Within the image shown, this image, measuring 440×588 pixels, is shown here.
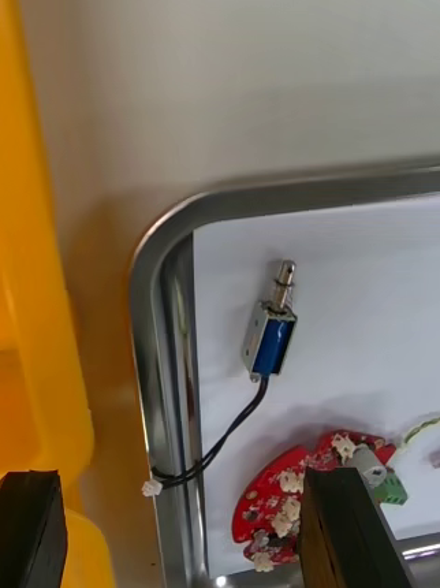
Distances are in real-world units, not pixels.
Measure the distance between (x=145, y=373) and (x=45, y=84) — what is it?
0.116m

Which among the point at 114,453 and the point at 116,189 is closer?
the point at 116,189

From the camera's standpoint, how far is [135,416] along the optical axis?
25.6 centimetres

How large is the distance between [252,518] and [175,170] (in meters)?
0.176

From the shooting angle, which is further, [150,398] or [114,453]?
[114,453]

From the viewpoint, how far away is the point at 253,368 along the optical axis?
238 mm

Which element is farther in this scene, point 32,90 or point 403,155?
point 403,155

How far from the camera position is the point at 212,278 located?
228mm

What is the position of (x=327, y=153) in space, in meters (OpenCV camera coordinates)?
(0.044, -0.057, 0.217)

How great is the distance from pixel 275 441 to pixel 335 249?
0.340 feet

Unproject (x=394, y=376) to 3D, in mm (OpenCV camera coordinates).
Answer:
(86, 40, 276)

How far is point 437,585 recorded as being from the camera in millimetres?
323

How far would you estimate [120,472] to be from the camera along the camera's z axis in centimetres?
26.9

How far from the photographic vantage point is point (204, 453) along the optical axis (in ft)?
0.891

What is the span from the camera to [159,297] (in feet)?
0.680

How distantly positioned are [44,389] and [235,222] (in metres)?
0.100

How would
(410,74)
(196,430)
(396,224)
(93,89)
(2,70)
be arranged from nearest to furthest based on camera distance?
(2,70)
(93,89)
(410,74)
(396,224)
(196,430)

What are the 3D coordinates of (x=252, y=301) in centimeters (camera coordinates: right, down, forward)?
(1.4, 0.3, 23.8)

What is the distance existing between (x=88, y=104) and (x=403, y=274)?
6.18 inches

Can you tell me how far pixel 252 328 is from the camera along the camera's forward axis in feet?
0.786

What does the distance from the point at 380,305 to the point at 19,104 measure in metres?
0.186

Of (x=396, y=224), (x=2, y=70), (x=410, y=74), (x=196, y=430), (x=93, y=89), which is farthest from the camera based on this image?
(x=196, y=430)

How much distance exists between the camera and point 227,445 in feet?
0.895
